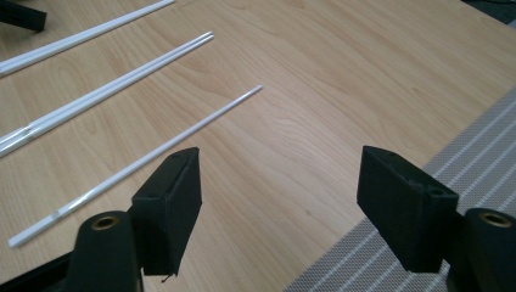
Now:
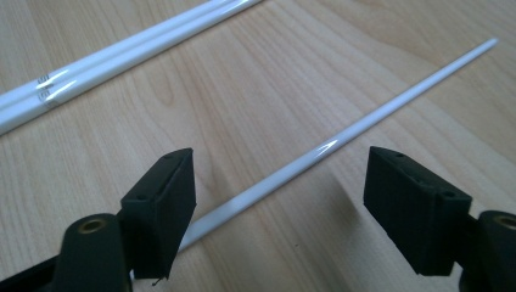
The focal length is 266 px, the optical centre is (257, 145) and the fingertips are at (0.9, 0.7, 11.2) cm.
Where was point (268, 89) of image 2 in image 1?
[145, 120]
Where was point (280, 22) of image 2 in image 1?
[155, 86]
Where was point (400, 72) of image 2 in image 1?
[213, 105]
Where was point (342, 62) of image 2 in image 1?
[184, 103]
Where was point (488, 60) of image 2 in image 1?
[259, 95]
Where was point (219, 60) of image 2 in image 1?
[121, 108]
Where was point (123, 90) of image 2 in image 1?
[69, 128]
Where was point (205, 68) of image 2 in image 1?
[113, 113]
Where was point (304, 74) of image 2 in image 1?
[164, 111]
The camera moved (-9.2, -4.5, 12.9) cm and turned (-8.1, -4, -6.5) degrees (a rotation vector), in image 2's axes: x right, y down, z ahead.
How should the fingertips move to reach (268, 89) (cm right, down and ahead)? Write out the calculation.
Same point in image 1: (145, 120)
Lens distortion: small
Without the rotation = (145, 120) rotated by (8.1, 4, 6.5) degrees = (169, 71)
Shift in x = 169 - 268 = -99 px
Pixels from centre = 169 - 257 = -88 px
Depth = (focal length · move right - pixels from centre · move ahead) / shift = (266 · (-9.2) - (-88) · 12.9) / (-99) = (-2447.2 - (-1135.2)) / (-99) = -1312 / (-99) = 13.3 cm
Right of the camera = (x - centre x) · depth / focal length = (268 - 257) · 13.3 / 266 = 0.6 cm
Down from the camera = (y - centre y) · depth / focal length = (89 - 145) · 13.3 / 266 = -2.8 cm
From the fingertips = (right, down, depth) - fingertips = (0.6, -2.8, 13.3) - (0.9, 0.7, 11.2) = (-0.3, -3.5, 2.1) cm
Between the fingers? no
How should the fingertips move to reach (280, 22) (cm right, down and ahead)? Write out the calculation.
Same point in image 1: (155, 86)
Lens distortion: small
Without the rotation = (155, 86) rotated by (8.1, 4, 6.5) degrees = (181, 36)
Shift in x = 181 - 280 = -99 px
Pixels from centre = 181 - 257 = -76 px
Depth = (focal length · move right - pixels from centre · move ahead) / shift = (266 · (-9.2) - (-76) · 12.9) / (-99) = (-2447.2 - (-980.4)) / (-99) = -1466.8 / (-99) = 14.8 cm
Right of the camera = (x - centre x) · depth / focal length = (280 - 257) · 14.8 / 266 = 1.3 cm
Down from the camera = (y - centre y) · depth / focal length = (22 - 145) · 14.8 / 266 = -6.8 cm
From the fingertips = (right, down, depth) - fingertips = (1.3, -6.8, 14.8) - (0.9, 0.7, 11.2) = (0.4, -7.5, 3.6) cm
Between the fingers? no
